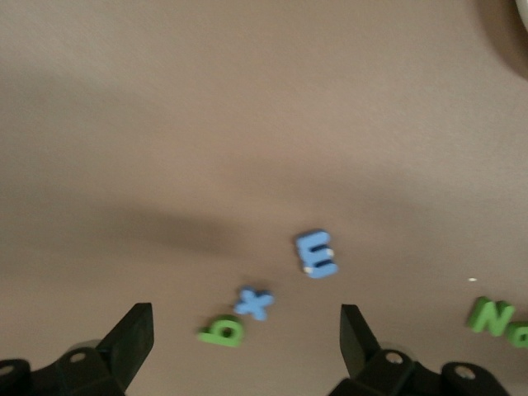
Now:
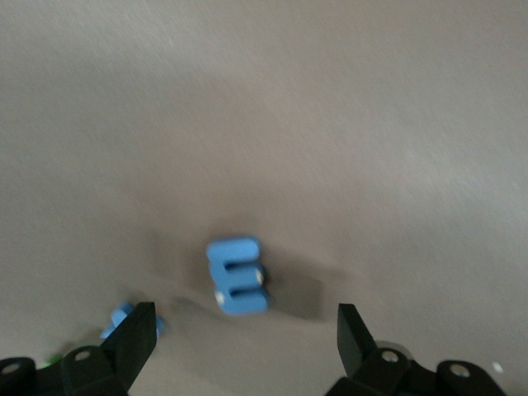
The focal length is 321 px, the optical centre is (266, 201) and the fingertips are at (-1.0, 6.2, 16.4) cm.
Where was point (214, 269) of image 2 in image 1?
[303, 253]
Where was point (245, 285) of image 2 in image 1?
[324, 258]
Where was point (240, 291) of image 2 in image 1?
[321, 263]
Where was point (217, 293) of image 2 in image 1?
[307, 267]
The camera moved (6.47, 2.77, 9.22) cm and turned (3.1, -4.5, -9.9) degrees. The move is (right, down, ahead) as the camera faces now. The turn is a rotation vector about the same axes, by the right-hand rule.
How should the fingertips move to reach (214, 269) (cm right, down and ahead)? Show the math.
Match in image 1: (303, 253)
Lens distortion: small
Corrected for the turn = (303, 253) rotated by (-3.1, 4.5, 9.9) degrees = (318, 280)
Shift in x = 318 − 214 = 104 px
Pixels from centre = 318 − 266 = 52 px
Depth = (focal length × move right − pixels from centre × move ahead) ÷ shift = (321 × 6.47 − 52 × 9.22) ÷ 104 = (2076.87 − 479.44) ÷ 104 = 1597.43 ÷ 104 = 15.4 cm
Right of the camera = (x − centre x) × depth ÷ focal length = (214 − 266) × 15.4 ÷ 321 = -2.5 cm
Down from the camera = (y − centre y) × depth ÷ focal length = (269 − 201) × 15.4 ÷ 321 = 3.3 cm
Offset = (right, down, depth) − fingertips = (-2.5, 3.3, 15.4) − (-1.0, 6.2, 16.4) = (-1.5, -2.9, -1.0) cm
Between the fingers? no
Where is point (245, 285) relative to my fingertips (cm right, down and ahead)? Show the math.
Match in image 1: (324, 258)
Lens distortion: small
Corrected for the turn = (324, 258) rotated by (-3.1, 4.5, 9.9) degrees = (339, 289)
Shift in x = 339 − 245 = 94 px
Pixels from centre = 339 − 266 = 73 px
Depth = (focal length × move right − pixels from centre × move ahead) ÷ shift = (321 × 6.47 − 73 × 9.22) ÷ 94 = (2076.87 − 673.06) ÷ 94 = 1403.81 ÷ 94 = 14.9 cm
Right of the camera = (x − centre x) × depth ÷ focal length = (245 − 266) × 14.9 ÷ 321 = -1.0 cm
Down from the camera = (y − centre y) × depth ÷ focal length = (285 − 201) × 14.9 ÷ 321 = 3.9 cm
Offset = (right, down, depth) − fingertips = (-1.0, 3.9, 14.9) − (-1.0, 6.2, 16.4) = (0.0, -2.3, -1.5) cm
Between the fingers? no
